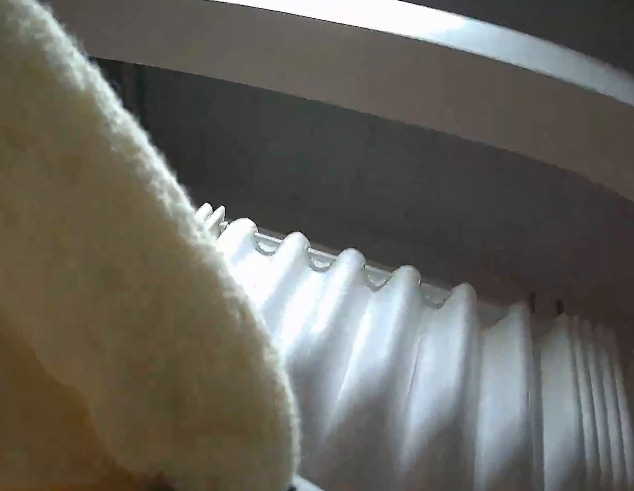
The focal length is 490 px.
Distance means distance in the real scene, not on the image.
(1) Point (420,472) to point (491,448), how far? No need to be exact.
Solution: Roughly 0.25 metres in a straight line.
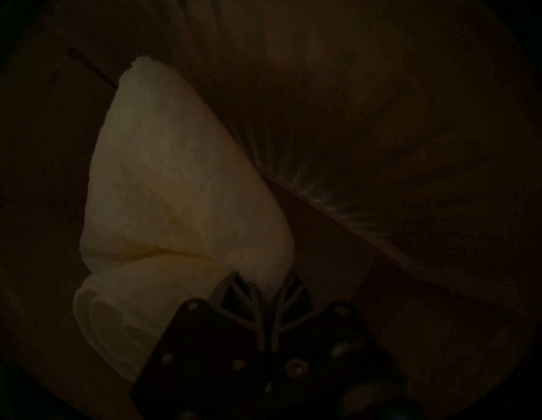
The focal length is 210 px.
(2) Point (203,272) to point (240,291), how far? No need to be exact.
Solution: Roughly 0.03 metres in a straight line.
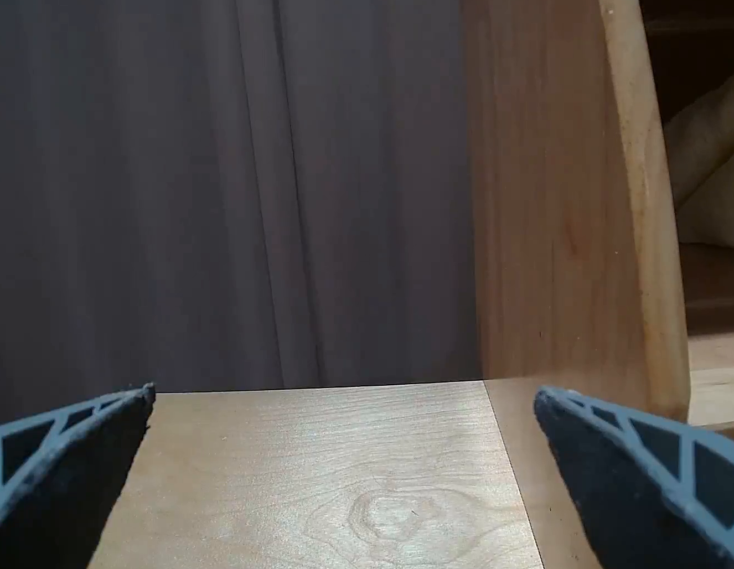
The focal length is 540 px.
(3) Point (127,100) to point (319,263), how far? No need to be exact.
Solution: Roughly 0.49 metres in a straight line.
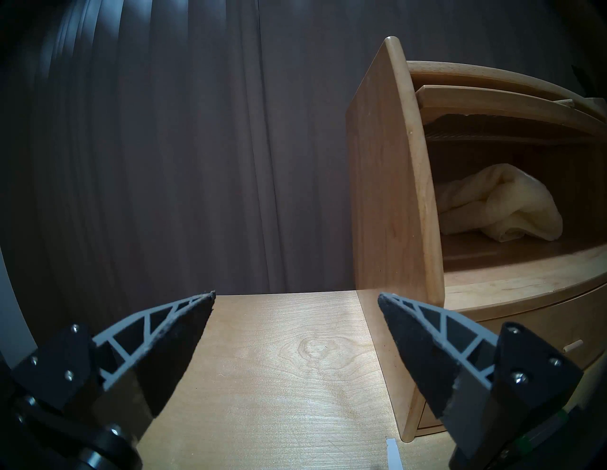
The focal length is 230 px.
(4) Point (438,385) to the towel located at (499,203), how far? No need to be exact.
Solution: Roughly 0.28 metres in a straight line.
